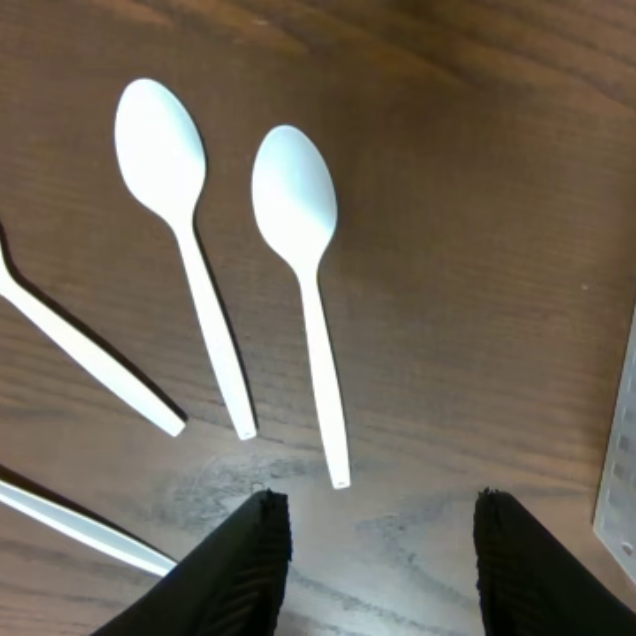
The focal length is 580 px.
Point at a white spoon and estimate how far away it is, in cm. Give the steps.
Position in the image: (161, 156)
Edges: (142, 80), (217, 382)
Size in pixels = √((217 − 142)² + (382 − 80)²) = 311 px
Physical size ≈ 14.2 cm
Distance = focal length × physical size ÷ size in pixels = 580 × 14.2 ÷ 311 = 26.5 cm
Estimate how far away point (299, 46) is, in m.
0.26
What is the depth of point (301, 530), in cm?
27.5
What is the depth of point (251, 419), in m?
0.27
